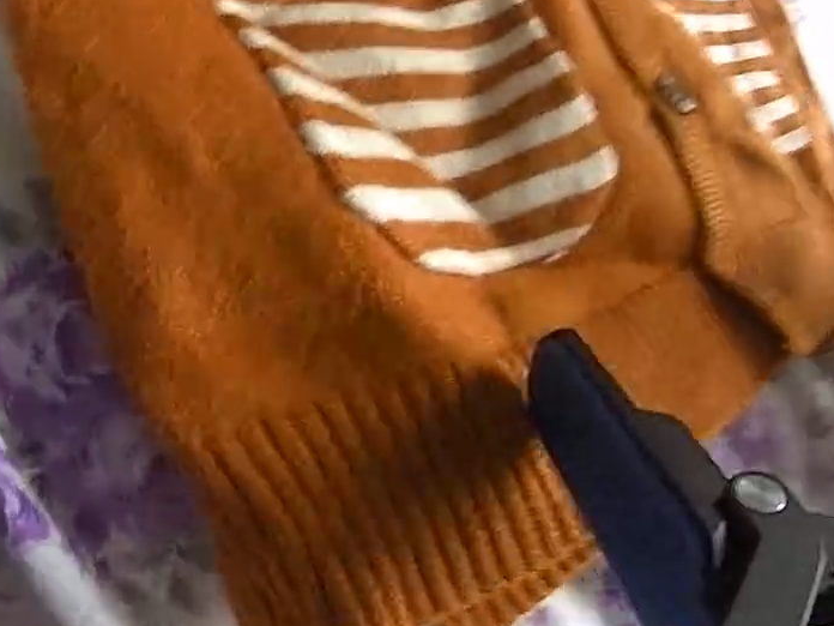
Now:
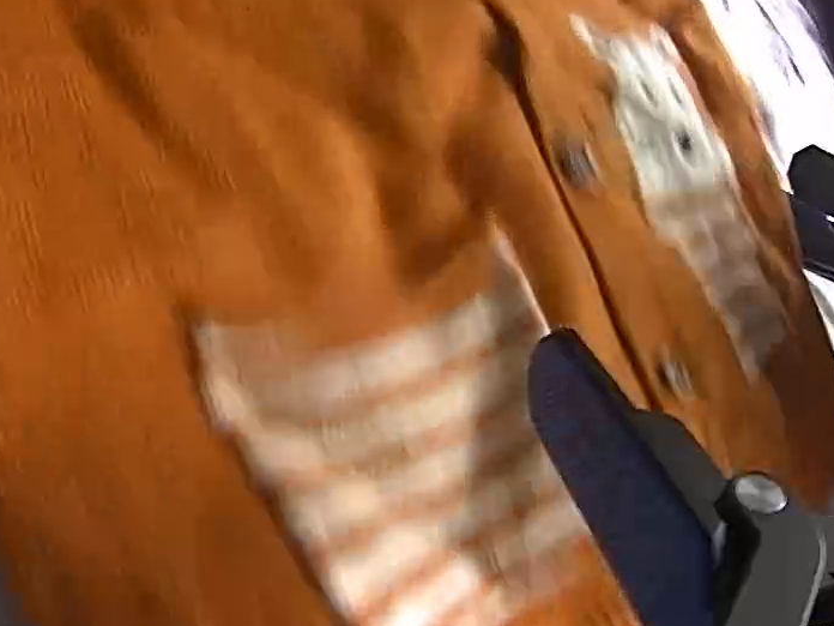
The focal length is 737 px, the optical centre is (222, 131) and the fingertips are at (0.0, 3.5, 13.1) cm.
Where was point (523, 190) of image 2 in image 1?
out of view
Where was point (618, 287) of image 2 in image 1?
[613, 18]
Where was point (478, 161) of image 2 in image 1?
out of view
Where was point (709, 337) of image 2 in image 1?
[712, 82]
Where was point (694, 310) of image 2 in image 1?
[694, 59]
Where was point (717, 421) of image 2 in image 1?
[722, 145]
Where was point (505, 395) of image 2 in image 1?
[500, 65]
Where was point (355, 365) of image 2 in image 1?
[352, 7]
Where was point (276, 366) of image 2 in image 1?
out of view
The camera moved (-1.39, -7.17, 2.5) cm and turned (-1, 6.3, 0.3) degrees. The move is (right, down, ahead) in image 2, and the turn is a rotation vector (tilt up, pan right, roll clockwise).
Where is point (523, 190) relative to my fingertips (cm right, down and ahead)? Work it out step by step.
Match in image 1: out of view, so can't triangulate
Depth by eye ≈ 16.4 cm
Right of the camera ≈ 7.1 cm
Down from the camera ≈ 1.4 cm
Offset = (right, down, depth) - fingertips = (7.1, 1.4, 16.4) - (0.0, 3.5, 13.1) = (7.1, -2.1, 3.3) cm
Between the fingers? no
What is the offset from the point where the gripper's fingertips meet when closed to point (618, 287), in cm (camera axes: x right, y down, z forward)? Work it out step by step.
Match in image 1: (613, 18)
Lens distortion: too large to triangulate
Depth by eye ≈ 15.7 cm
Right of the camera ≈ 9.6 cm
Down from the camera ≈ 3.8 cm
Offset = (right, down, depth) - fingertips = (9.6, 3.8, 15.7) - (0.0, 3.5, 13.1) = (9.6, 0.3, 2.6) cm
Between the fingers? no
